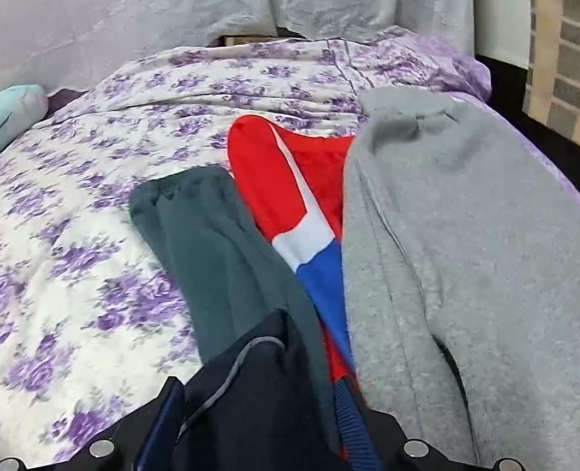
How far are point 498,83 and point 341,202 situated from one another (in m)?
0.544

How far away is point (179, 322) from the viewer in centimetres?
17.0

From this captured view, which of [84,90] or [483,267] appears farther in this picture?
[84,90]

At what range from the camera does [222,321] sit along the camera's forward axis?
15.7 cm

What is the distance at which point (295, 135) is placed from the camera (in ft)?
1.203

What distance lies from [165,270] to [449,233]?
175 millimetres

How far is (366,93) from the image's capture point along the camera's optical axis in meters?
0.290

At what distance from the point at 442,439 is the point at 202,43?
0.731m

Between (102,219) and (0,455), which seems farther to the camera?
(102,219)

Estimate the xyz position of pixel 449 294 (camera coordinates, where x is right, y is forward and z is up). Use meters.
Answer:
(0.074, 0.141, -0.024)

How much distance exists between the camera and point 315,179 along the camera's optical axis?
29.9 cm

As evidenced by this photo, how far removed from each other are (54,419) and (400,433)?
158 mm

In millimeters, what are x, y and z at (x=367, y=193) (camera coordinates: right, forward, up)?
(50, 216, 29)

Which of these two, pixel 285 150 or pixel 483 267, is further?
pixel 285 150

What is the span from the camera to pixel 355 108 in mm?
498

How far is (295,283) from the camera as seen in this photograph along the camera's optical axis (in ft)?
0.530

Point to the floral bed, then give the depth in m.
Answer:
(41,277), 0.206 m

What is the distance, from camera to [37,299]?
187mm
